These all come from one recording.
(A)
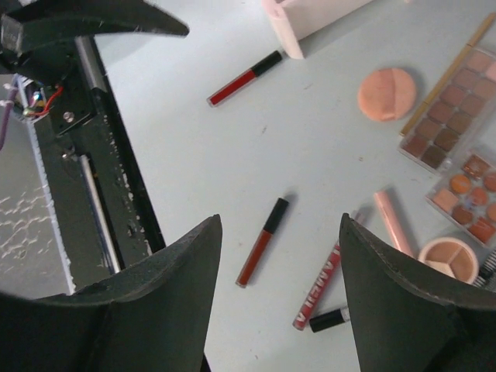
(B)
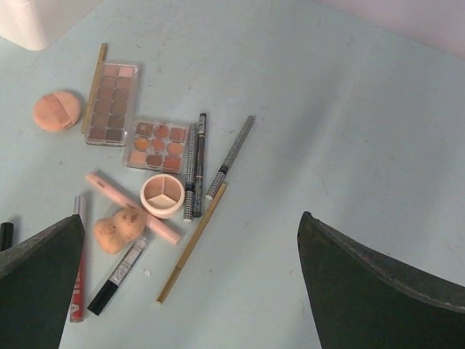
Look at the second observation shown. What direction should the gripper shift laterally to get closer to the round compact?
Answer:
left
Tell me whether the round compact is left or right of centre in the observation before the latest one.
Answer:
right
